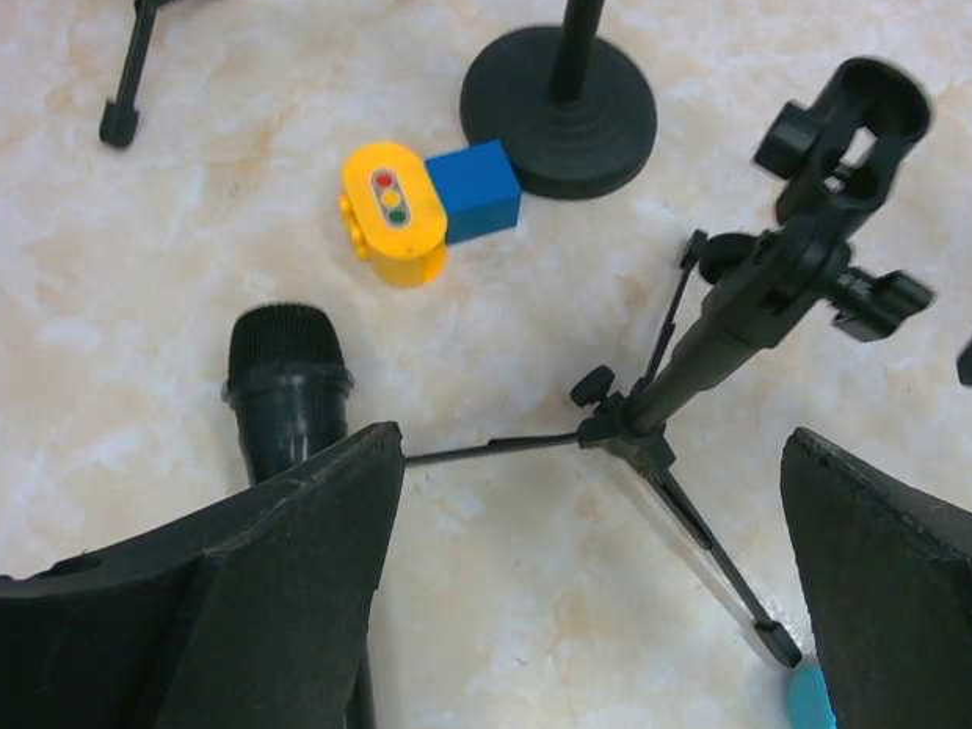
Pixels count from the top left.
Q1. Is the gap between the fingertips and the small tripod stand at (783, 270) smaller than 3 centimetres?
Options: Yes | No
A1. No

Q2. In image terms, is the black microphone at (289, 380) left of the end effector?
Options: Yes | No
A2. Yes

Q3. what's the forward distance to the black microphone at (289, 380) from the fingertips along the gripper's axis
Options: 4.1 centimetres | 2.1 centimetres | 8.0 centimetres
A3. 8.0 centimetres

